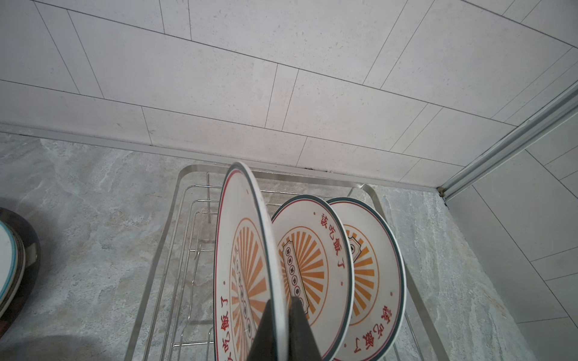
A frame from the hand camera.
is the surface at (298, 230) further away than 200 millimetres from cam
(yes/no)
Yes
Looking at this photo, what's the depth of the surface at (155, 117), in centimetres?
The depth is 40.3 centimetres.
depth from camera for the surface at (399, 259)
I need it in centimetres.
18.7 centimetres.
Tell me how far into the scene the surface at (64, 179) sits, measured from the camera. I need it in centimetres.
The camera is 34.2 centimetres from the surface at (64, 179).
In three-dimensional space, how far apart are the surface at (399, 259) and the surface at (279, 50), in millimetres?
Looks like 325 millimetres.
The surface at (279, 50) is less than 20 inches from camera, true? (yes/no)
Yes
